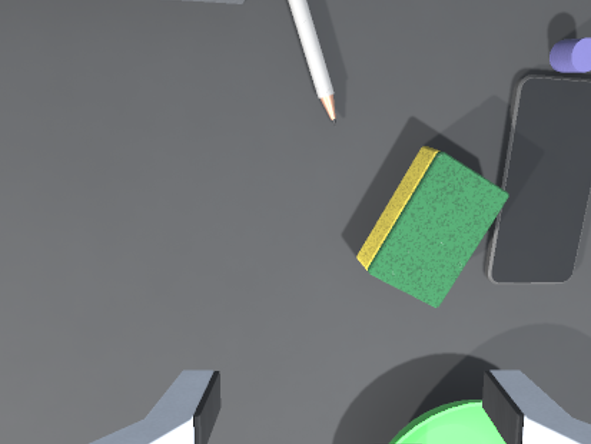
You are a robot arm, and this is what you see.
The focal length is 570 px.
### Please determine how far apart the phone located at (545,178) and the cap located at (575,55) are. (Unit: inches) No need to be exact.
3 inches

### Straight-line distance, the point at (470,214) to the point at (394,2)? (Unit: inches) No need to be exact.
5 inches

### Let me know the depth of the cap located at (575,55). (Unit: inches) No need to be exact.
14 inches

